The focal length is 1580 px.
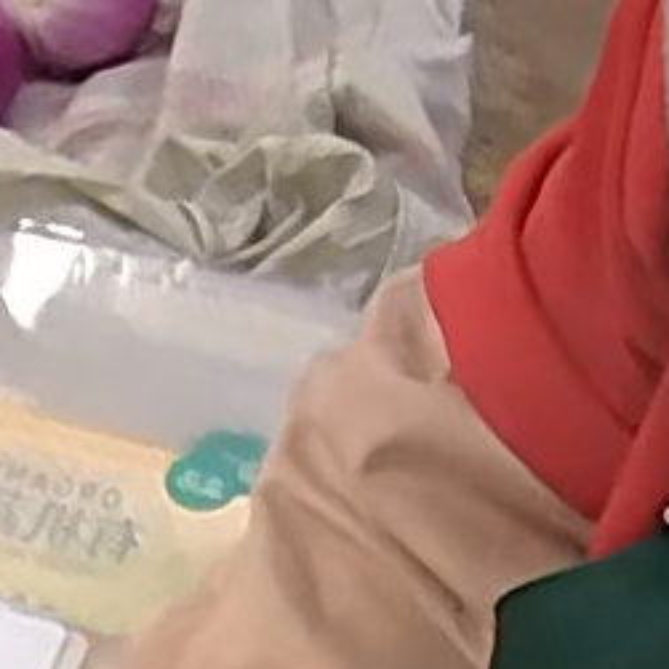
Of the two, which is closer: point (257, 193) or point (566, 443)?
point (566, 443)

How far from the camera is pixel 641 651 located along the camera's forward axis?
321mm

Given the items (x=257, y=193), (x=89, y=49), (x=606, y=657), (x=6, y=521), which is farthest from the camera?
(x=89, y=49)

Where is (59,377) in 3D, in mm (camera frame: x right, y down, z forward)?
(-120, 19, 686)

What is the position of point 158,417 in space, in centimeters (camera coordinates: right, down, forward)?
(-7.6, 3.6, 68.0)

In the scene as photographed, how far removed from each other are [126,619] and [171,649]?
18.2 centimetres

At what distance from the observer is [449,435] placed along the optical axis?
38.8 cm

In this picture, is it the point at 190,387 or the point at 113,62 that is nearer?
the point at 190,387

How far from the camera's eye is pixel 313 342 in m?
0.690

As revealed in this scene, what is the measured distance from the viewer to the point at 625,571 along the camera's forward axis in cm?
33.3

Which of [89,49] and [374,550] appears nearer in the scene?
[374,550]

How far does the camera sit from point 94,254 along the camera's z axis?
0.701 meters

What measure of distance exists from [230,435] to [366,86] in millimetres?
173

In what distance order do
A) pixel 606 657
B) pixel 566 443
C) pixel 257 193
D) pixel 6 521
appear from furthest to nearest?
pixel 257 193 > pixel 6 521 > pixel 566 443 > pixel 606 657

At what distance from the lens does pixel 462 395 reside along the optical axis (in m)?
0.388

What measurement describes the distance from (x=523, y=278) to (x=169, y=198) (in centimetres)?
35.8

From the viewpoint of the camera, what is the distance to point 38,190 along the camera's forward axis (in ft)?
2.294

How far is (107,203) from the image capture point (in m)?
0.702

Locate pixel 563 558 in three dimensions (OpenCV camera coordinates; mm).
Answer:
(57, 56, 397)

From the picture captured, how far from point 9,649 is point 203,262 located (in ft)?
0.661

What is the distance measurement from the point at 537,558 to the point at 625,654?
0.073 m

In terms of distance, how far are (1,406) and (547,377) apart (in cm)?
36.4

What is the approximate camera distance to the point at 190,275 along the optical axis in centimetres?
70.0
